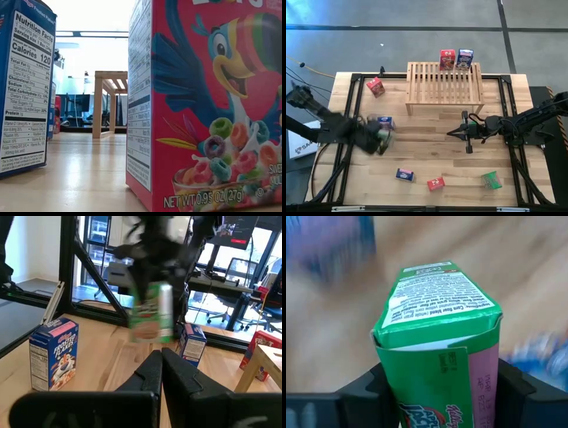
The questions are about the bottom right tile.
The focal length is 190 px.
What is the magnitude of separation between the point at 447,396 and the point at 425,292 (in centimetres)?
4.2

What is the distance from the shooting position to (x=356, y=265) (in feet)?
0.797

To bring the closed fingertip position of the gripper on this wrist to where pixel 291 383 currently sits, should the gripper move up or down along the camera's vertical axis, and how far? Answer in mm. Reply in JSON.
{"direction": "down", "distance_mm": 54}

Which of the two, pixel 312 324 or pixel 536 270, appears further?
pixel 536 270

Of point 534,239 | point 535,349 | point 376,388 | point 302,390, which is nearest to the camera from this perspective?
point 376,388

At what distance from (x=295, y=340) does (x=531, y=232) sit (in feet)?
1.224

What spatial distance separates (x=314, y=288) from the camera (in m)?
0.232

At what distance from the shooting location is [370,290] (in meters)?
0.247

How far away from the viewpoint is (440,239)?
268 mm

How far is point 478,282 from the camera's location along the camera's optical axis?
0.925 feet

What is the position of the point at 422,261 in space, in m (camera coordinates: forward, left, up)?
(0.263, 0.006, 0.083)

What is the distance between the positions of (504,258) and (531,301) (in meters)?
0.081

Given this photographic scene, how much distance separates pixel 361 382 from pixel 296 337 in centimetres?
21.4

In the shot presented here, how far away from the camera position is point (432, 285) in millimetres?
88

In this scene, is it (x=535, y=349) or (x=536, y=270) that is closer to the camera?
(x=535, y=349)

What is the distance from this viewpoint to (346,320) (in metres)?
0.241

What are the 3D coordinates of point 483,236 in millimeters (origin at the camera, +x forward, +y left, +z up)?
(283, -84, 126)

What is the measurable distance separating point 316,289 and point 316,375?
0.350ft

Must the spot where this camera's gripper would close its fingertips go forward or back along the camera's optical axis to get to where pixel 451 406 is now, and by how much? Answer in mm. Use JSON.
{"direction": "back", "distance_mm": 44}

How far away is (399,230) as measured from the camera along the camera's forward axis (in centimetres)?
25.5

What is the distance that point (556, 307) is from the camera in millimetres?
315

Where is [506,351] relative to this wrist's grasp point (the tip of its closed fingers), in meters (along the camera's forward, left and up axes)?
(0.185, -0.113, -0.025)

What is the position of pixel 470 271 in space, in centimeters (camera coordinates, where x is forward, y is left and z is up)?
(27.9, -6.3, 7.4)

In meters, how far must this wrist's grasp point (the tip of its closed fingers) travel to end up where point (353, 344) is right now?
0.170

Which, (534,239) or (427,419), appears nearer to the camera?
(427,419)

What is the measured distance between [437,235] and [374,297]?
124 mm

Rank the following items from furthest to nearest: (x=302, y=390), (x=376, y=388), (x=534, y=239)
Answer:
(x=534, y=239) > (x=302, y=390) > (x=376, y=388)
